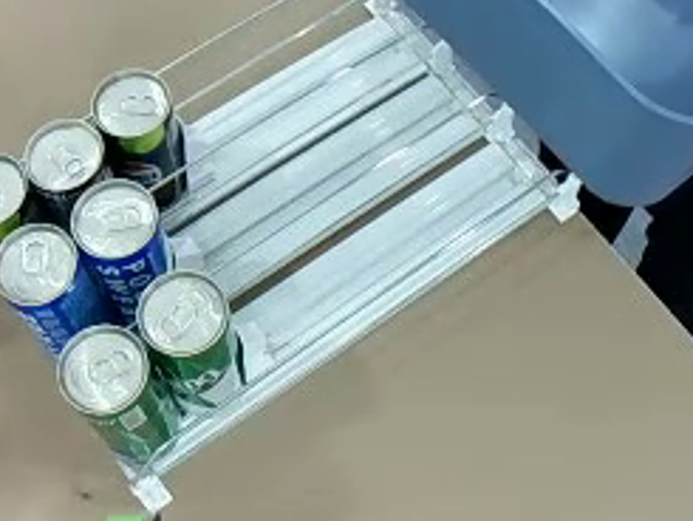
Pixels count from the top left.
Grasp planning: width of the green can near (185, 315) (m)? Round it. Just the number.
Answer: 0.05
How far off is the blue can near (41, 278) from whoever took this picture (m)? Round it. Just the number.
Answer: 0.56
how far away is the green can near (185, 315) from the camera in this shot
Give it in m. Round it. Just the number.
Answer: 0.56
